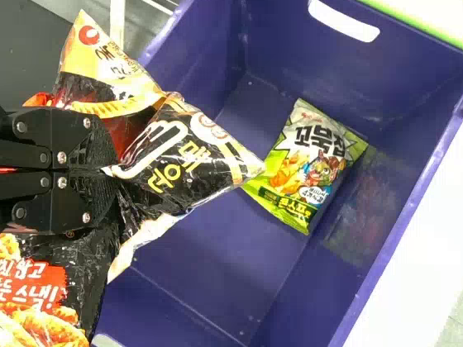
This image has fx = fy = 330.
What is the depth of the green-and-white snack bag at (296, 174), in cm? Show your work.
True size: about 12.6 cm
Opposite edges: (270, 213), (334, 120)
Size in the image = sqrt((334 - 270)^2 + (213 - 120)^2) = 113 px
Depth = focal length * true size / size in the image = 330 * 12.6 / 113 = 36.8 cm
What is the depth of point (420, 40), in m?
0.229
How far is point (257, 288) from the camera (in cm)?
35.1
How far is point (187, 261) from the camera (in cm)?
35.9
